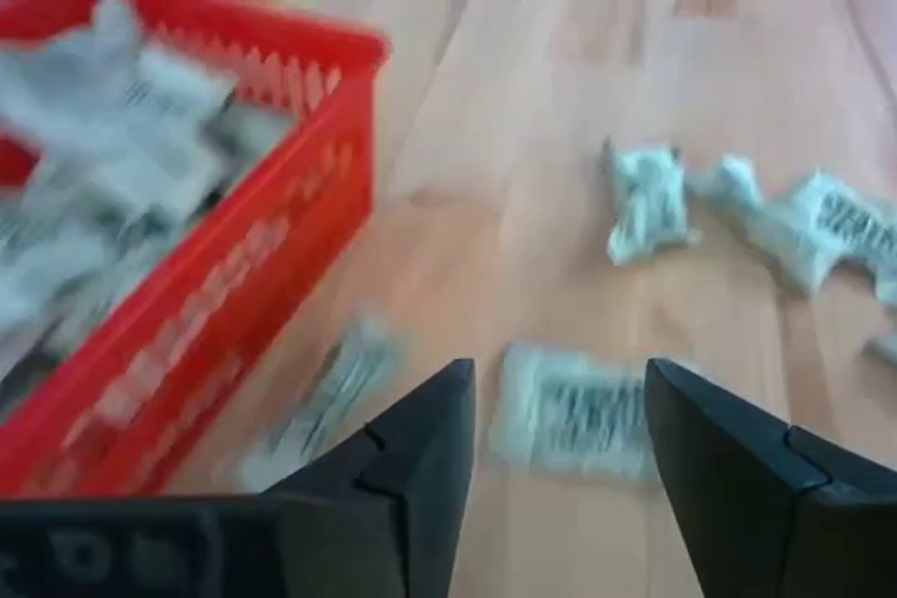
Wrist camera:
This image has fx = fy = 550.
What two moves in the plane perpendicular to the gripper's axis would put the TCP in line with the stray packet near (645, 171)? 3.1 cm to the right; 3.1 cm up
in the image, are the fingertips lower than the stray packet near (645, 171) Yes
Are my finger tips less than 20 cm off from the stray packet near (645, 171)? Yes
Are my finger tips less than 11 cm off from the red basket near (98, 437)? Yes
